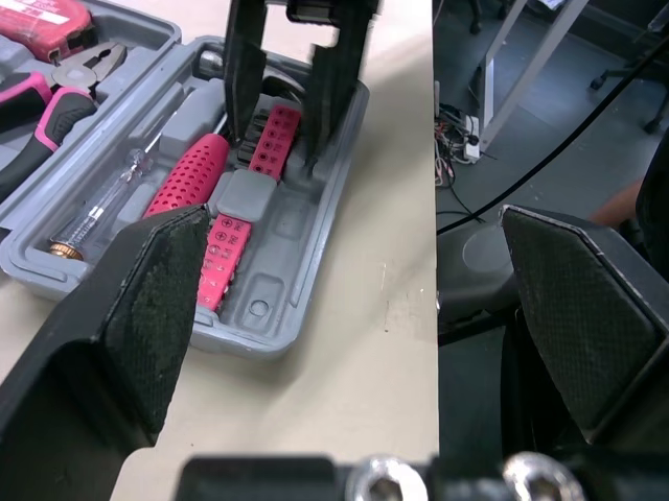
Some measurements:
Is the distance from the camera to the surface at x=4, y=228 smaller than the distance from the camera to the surface at x=89, y=27? True or false?
True
Is the distance from the camera to the surface at x=262, y=442 smaller than the distance from the camera to the surface at x=625, y=420? True or false?
False
Is the distance from the camera to the surface at x=316, y=55 smaller than the distance from the camera to the surface at x=132, y=78? True or false?
True
What's the z-distance of the surface at x=415, y=27 from the camera? Round it.
Roughly 43 centimetres
What's the length of the vector from the surface at x=132, y=78 to the surface at x=415, y=27? Round it.
Roughly 32 centimetres
